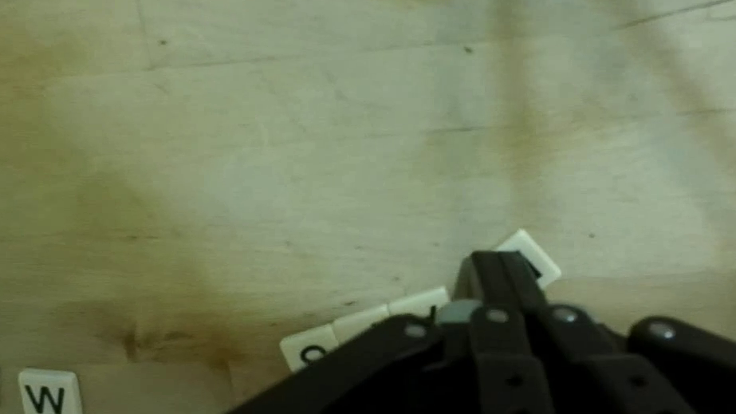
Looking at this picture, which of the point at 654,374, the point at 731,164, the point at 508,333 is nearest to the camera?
the point at 654,374

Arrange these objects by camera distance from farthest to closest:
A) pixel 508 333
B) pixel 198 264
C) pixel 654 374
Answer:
pixel 198 264 > pixel 508 333 > pixel 654 374

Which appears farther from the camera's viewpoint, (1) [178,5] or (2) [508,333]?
(1) [178,5]

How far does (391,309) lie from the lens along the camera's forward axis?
0.181m

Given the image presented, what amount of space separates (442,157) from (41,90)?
11.8cm

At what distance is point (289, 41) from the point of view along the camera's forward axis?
163 mm

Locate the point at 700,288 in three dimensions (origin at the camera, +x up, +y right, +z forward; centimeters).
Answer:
(-2.4, 9.8, 16.9)

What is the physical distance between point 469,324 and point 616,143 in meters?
0.072

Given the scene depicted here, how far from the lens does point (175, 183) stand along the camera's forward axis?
7.03 inches

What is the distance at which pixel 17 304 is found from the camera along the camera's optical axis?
0.646 feet

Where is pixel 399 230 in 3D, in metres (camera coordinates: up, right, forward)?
(-0.007, 0.010, 0.175)

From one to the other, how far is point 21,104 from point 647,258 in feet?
0.619

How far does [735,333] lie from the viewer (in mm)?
171

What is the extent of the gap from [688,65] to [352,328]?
0.120 meters

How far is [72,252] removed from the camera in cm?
18.9

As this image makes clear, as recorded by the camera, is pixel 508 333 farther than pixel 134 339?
No

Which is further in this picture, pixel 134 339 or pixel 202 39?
pixel 134 339

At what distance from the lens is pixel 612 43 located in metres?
0.153

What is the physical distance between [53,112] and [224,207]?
0.185 ft

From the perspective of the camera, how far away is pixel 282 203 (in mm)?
176

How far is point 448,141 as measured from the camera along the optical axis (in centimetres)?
16.6

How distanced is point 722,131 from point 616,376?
0.094m

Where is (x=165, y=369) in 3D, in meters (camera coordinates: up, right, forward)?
(-0.055, -0.068, 0.198)
